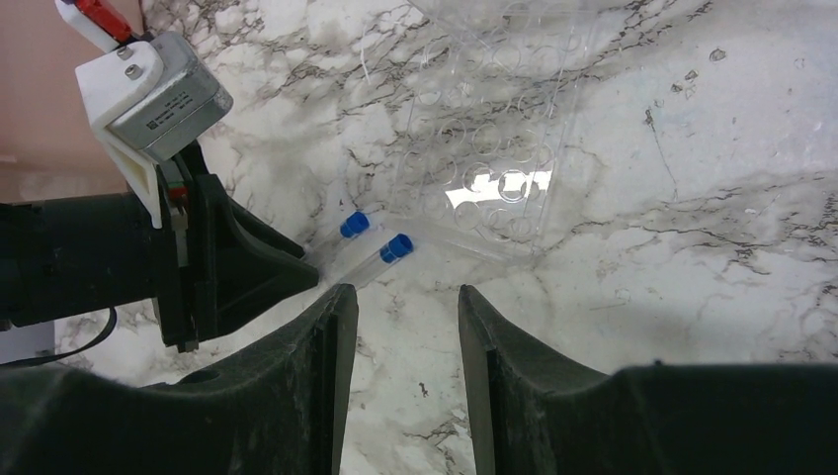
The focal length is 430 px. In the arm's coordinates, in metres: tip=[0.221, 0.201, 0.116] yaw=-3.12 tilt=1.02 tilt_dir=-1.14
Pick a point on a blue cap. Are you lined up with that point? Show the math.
Blue cap: at (396, 247)
Where the gripper would land if lowered straight down: (514, 278)
Gap right in the image ≈ -0.071 m
Gap up in the image ≈ 0.018 m
Image right, in the arm's axes = (cos(yaw), sin(yaw)) = (cos(-3.12), sin(-3.12)) = (-1.000, -0.022)
Image up, in the arm's axes = (-sin(yaw), cos(yaw)) = (0.022, -1.000)
Move = gap right × image right + gap up × image up = -0.071 × (-1.000, -0.022) + 0.018 × (0.022, -1.000) = (0.071, -0.016) m
Target = tip + move = (0.221, 0.201) + (0.071, -0.016) = (0.292, 0.185) m
Length of the move = √(0.071² + (-0.016)²) = 0.073 m
Lined up (within 0.02 m)? 0.073 ≥ 0.02, so no
